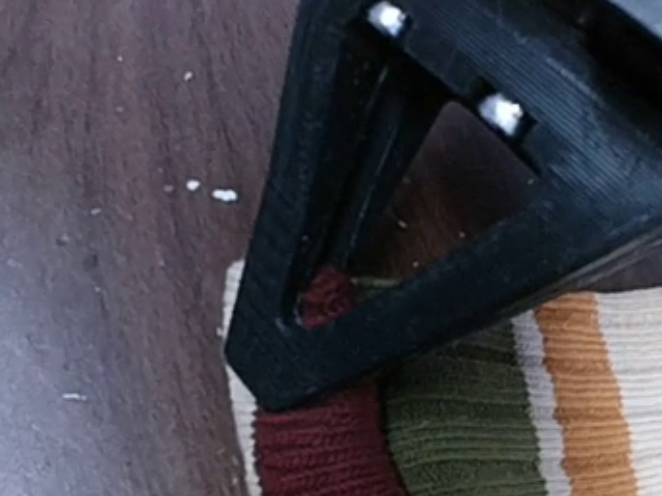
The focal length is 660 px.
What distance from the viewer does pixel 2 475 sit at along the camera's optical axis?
0.347ft

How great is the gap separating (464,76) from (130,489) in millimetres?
90

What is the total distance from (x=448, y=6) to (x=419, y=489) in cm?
7.9

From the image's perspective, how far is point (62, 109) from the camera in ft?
0.450

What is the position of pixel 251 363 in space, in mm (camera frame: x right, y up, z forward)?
(-13, -20, 109)

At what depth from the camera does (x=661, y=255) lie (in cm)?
15.3

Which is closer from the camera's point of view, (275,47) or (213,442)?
(213,442)

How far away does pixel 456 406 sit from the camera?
0.119 meters

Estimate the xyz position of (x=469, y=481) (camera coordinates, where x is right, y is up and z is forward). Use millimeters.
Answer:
(25, -43, 113)

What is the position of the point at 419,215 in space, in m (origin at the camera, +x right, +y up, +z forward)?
(0.020, 0.007, 0.143)

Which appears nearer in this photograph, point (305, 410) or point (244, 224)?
point (305, 410)

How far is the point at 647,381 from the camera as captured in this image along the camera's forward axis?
133 millimetres

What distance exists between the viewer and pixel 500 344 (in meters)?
0.128

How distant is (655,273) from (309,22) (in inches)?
4.35

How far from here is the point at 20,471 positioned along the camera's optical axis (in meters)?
0.107

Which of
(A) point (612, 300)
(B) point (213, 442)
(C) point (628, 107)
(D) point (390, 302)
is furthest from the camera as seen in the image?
(A) point (612, 300)

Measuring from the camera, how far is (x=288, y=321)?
10.6 centimetres

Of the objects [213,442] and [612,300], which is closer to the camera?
[213,442]

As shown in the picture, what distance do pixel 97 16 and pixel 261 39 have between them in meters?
0.042

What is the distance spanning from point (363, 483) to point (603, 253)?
59 millimetres

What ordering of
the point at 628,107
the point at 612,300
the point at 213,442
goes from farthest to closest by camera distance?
1. the point at 612,300
2. the point at 213,442
3. the point at 628,107

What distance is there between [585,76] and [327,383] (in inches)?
2.35

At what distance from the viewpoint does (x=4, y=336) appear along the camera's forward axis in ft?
0.380
